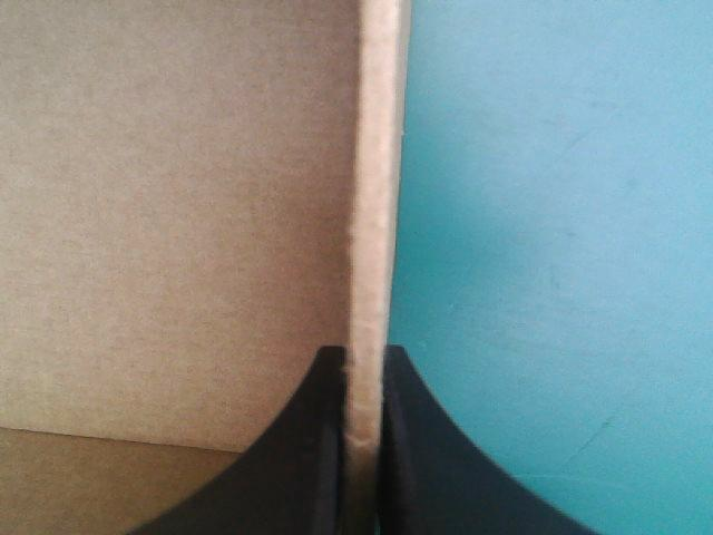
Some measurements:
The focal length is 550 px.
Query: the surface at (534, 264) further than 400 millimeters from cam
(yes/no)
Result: no
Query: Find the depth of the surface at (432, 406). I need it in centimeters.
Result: 9.2 centimeters
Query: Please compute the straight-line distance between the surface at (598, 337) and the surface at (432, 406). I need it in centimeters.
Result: 11.4 centimeters
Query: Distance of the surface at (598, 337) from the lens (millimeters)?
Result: 184 millimeters
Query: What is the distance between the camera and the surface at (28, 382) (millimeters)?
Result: 193 millimeters
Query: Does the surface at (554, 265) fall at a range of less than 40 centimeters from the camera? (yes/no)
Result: yes
